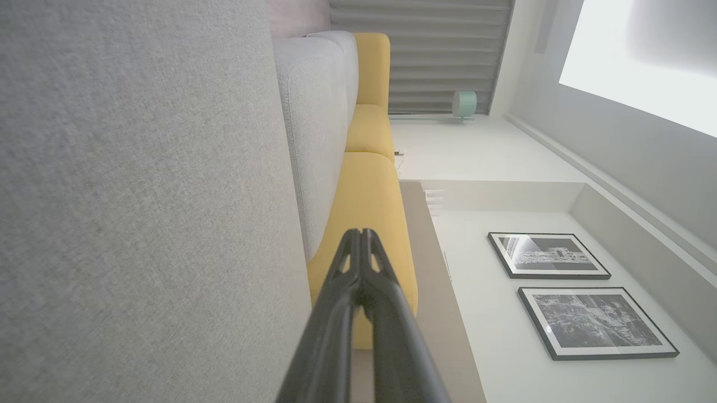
The distance between the lens and the spot at pixel (401, 47) is 3.3 m.
The distance between the lens and the spot at pixel (581, 87) is 2.4 m.
The distance between the lens and the spot at pixel (497, 346) is 1.3 m.
The distance between the lens and the spot at pixel (71, 321) is 0.1 m.
